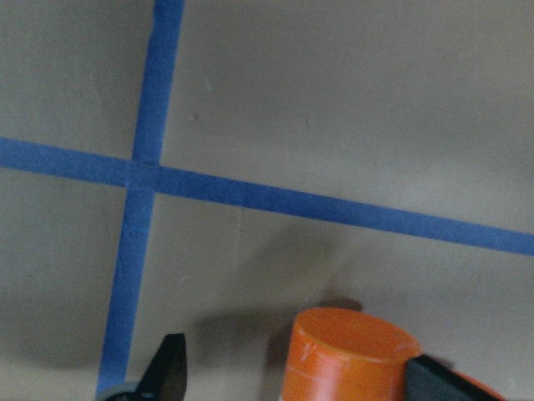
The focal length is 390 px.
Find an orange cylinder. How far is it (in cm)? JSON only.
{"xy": [349, 355], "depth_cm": 12.4}
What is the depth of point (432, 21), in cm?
15.8
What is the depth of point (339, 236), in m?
0.163
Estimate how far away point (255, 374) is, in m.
0.163
